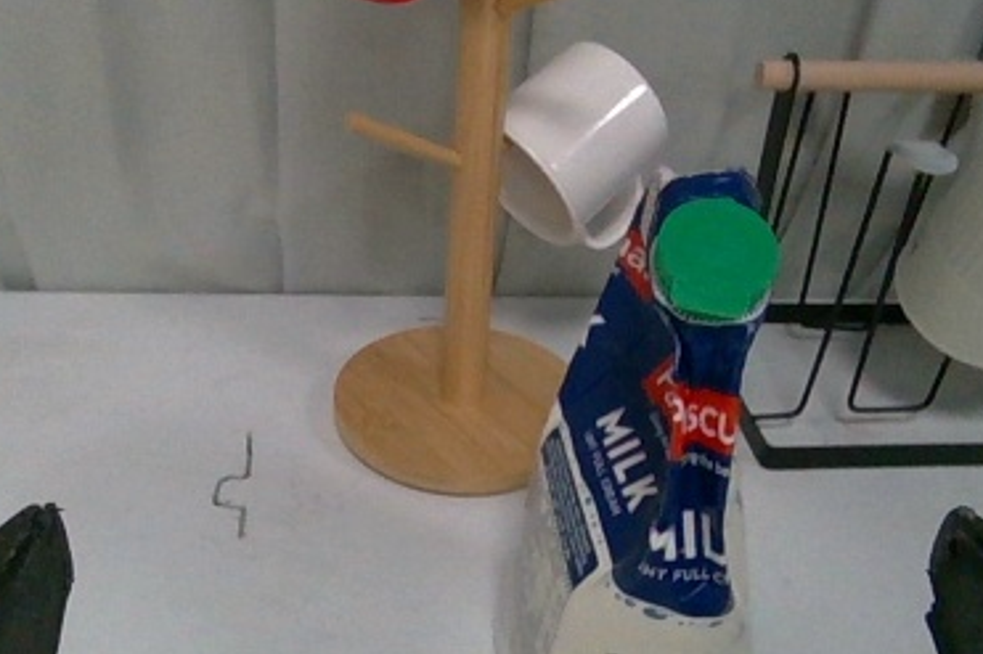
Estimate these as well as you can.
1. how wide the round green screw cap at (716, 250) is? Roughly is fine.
Somewhere near 3 cm.
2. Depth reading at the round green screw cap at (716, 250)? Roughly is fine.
About 27 cm.
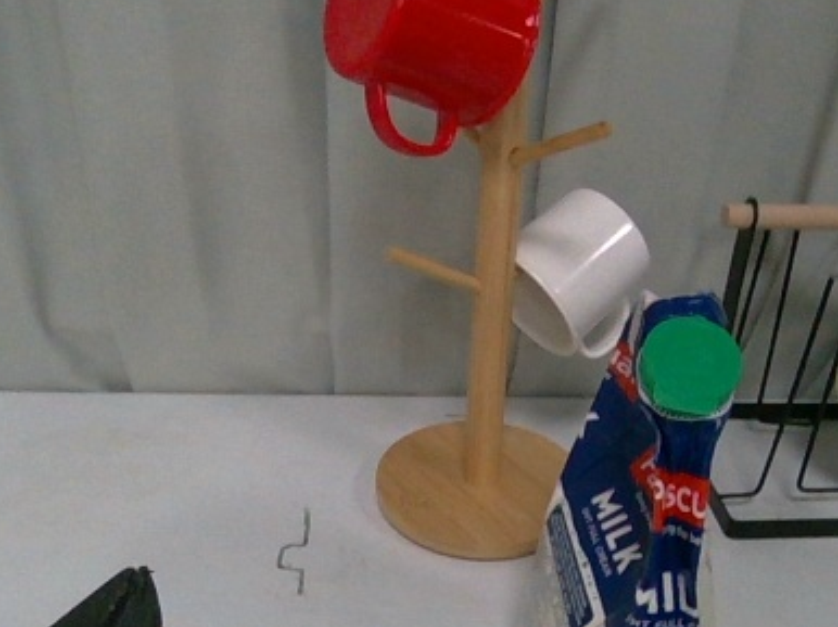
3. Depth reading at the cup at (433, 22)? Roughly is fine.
About 35 cm.
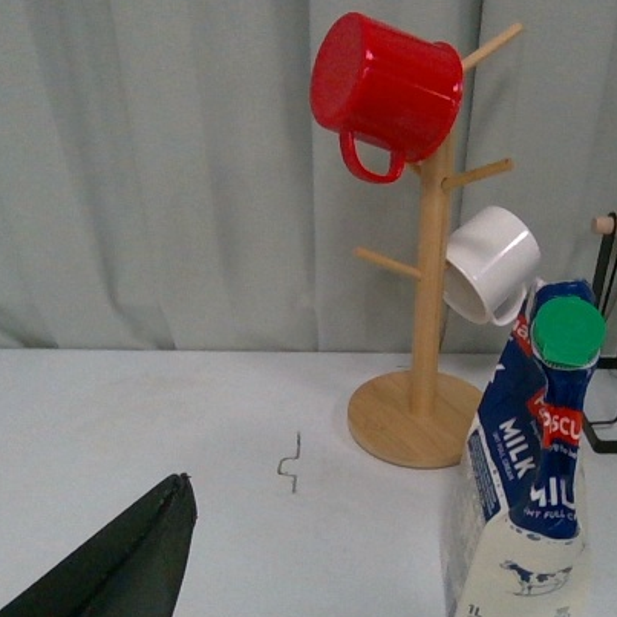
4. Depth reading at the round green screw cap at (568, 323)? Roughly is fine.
About 27 cm.
